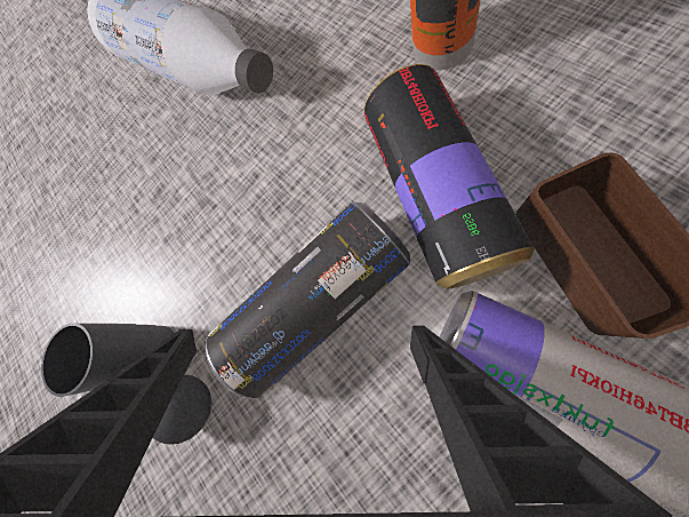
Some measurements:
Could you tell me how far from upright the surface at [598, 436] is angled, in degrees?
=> 67
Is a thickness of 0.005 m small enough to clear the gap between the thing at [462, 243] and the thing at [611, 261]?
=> yep
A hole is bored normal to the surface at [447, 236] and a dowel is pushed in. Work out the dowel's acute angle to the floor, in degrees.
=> 59
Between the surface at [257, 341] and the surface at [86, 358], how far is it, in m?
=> 0.140
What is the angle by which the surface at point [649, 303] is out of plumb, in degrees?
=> 90
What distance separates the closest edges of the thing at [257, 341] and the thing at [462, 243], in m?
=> 0.007
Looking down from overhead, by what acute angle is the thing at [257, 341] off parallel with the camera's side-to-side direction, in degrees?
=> 40
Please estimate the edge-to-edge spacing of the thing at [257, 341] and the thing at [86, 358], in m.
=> 0.054
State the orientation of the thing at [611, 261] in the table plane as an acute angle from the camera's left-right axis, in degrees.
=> 67
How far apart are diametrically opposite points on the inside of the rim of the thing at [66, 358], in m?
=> 0.039
